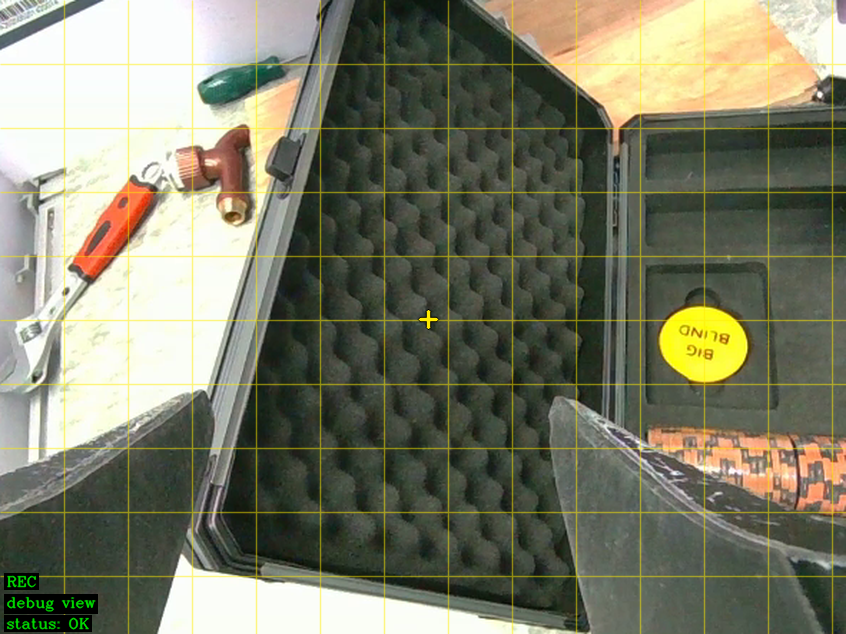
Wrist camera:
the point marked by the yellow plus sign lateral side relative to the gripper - Right
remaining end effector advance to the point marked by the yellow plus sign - 11.4 cm
